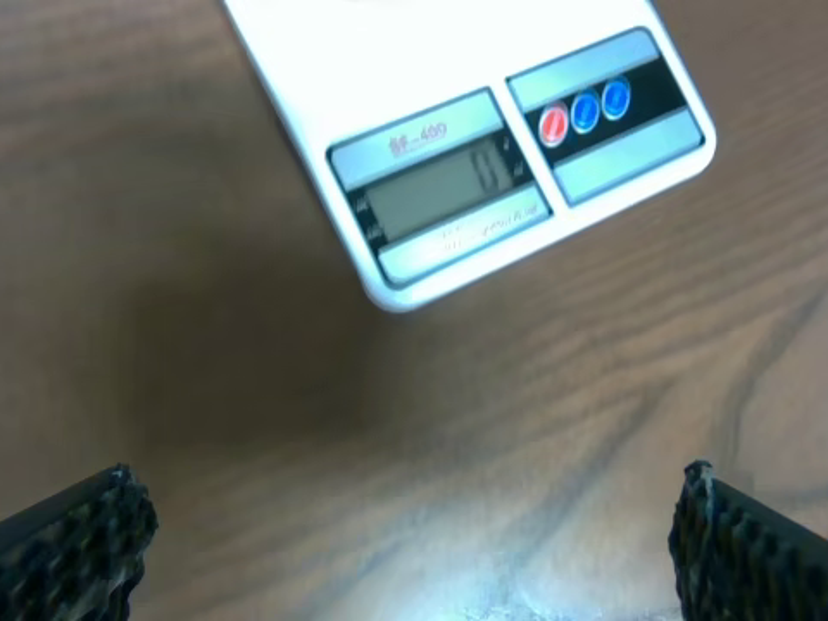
hand move to the scale at 494,118	2.9 centimetres to the right / 4.6 centimetres up / 14.4 centimetres forward
